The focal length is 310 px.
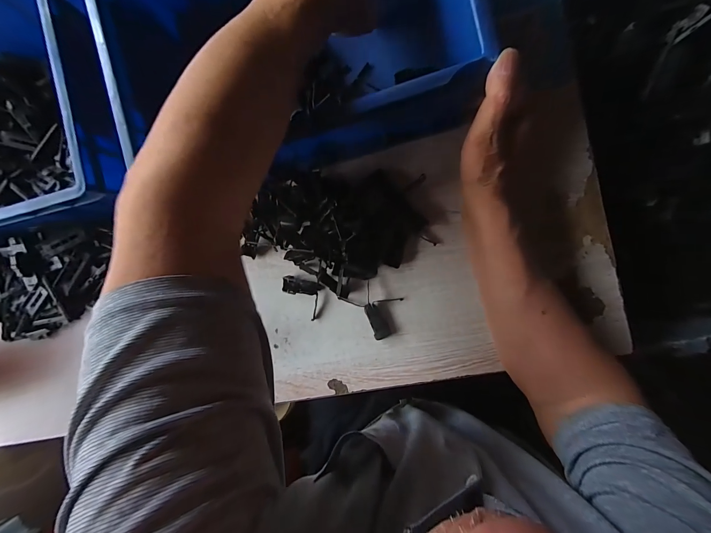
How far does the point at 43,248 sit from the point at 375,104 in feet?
1.58

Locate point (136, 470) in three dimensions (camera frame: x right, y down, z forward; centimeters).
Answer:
(-9.5, 8.8, 13.2)

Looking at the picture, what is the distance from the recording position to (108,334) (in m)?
0.16

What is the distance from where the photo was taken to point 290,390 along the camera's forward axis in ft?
1.35

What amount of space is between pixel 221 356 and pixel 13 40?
54.7cm

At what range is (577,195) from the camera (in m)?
0.34

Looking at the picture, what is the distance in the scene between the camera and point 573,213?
13.52 inches

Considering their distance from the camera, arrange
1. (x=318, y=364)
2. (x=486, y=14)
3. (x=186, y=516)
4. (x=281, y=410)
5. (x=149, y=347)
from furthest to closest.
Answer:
(x=281, y=410), (x=318, y=364), (x=486, y=14), (x=149, y=347), (x=186, y=516)

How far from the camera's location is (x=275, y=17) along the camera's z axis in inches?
9.01

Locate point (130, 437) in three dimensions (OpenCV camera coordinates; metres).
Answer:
(-0.102, 0.077, 0.138)

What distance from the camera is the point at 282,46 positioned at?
23.4cm

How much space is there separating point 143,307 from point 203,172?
0.09 metres

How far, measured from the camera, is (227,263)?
200 mm

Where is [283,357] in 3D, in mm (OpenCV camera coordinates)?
(-97, 122, 410)

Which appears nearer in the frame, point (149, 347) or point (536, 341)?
point (149, 347)

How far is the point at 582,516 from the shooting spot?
0.715ft

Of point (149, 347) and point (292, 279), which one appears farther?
point (292, 279)

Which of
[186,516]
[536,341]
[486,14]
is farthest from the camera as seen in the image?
[536,341]

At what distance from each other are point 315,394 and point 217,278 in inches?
10.70

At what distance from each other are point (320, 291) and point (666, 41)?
1.527ft

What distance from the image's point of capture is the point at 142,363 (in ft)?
0.50

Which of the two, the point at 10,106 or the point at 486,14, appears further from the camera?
the point at 10,106

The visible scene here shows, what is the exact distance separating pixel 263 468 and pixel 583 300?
365 mm
